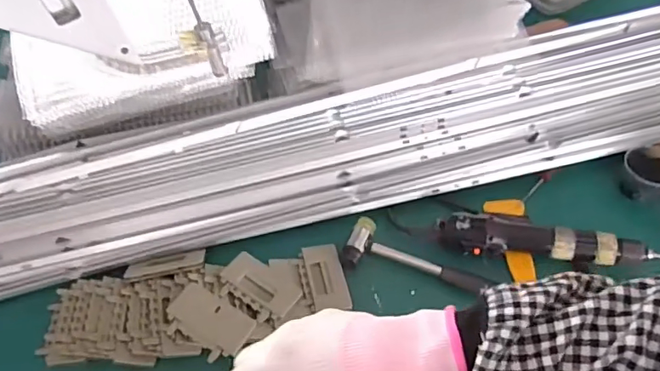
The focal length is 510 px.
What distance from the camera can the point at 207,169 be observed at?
2.069 feet

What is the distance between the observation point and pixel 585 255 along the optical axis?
558mm

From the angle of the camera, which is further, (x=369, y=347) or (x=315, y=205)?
(x=315, y=205)

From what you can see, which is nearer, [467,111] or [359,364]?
[359,364]

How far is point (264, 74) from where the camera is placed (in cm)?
77.4

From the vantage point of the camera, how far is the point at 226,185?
2.089 ft

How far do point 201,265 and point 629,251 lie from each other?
0.47 m

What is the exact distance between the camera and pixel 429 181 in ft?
2.07

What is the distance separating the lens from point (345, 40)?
65.6cm

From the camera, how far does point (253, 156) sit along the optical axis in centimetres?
64.4

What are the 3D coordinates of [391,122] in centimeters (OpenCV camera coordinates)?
(8.1, -8.1, 66.6)

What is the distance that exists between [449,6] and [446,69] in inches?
3.72

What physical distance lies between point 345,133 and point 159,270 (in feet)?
0.91

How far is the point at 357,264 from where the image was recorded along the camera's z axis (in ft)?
1.91

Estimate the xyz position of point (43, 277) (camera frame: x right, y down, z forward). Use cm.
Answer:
(-32.4, 10.5, 58.2)

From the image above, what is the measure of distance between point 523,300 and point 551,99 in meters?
0.45

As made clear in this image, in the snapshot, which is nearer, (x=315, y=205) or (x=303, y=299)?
(x=303, y=299)

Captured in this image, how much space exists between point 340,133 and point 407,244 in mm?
166

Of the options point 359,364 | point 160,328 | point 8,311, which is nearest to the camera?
point 359,364

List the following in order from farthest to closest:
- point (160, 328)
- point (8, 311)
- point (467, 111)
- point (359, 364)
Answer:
point (467, 111)
point (8, 311)
point (160, 328)
point (359, 364)

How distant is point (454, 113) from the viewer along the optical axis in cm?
66.9

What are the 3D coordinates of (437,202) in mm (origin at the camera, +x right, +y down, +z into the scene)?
(133, 21, 630)

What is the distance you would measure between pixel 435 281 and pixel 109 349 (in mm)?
353
